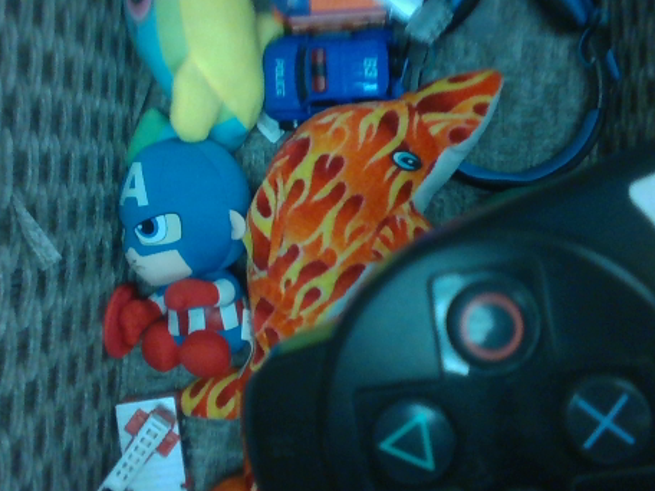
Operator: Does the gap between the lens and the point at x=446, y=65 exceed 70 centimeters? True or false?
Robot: false
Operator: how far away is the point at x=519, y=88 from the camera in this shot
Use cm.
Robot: approximately 29.4 centimeters
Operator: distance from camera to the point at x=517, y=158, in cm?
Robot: approximately 29.5 centimeters
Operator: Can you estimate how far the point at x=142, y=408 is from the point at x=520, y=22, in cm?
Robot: approximately 18.9 centimeters
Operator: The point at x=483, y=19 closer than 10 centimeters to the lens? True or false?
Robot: false
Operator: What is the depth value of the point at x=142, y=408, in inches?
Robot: approximately 12.4 inches
